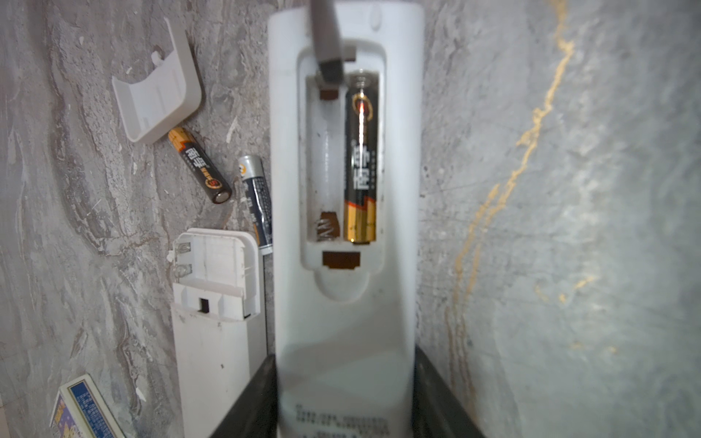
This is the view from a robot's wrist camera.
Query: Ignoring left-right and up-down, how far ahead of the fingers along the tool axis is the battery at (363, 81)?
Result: Approx. 2.2 cm.
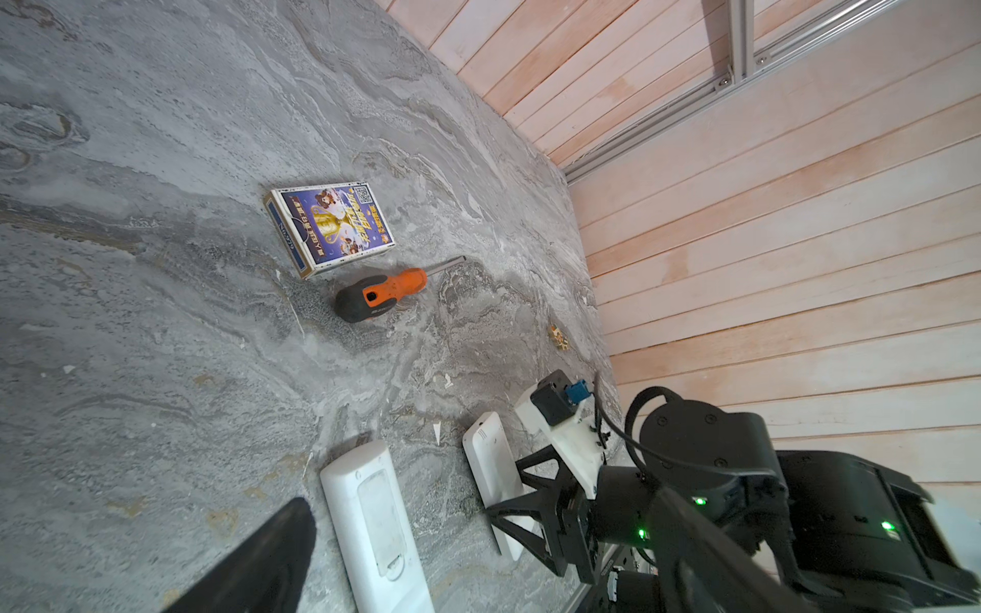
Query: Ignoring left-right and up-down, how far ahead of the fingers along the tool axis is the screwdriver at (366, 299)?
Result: Approx. 18.1 cm.
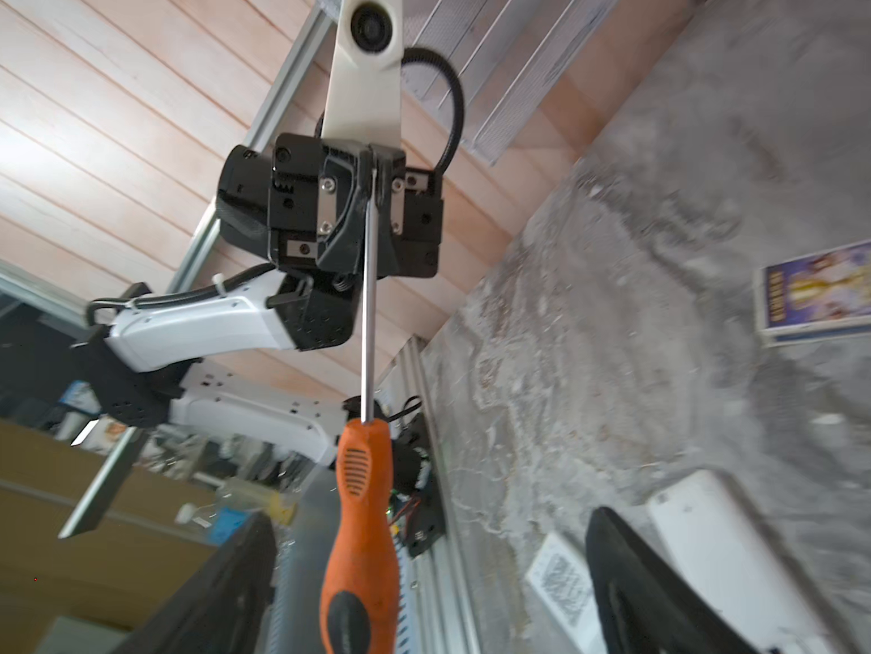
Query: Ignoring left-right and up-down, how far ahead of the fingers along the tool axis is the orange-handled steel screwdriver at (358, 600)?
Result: Approx. 1.6 cm.
